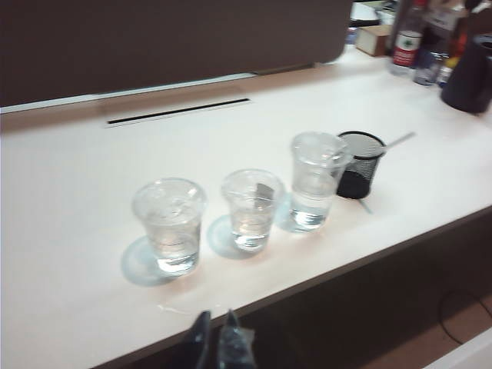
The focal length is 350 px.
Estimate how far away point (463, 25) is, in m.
1.170
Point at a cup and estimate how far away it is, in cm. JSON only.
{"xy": [170, 205], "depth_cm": 45.8}
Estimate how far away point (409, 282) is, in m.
1.417
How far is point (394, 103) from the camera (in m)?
1.002
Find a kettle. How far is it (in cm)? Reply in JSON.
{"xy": [467, 91], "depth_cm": 95.3}
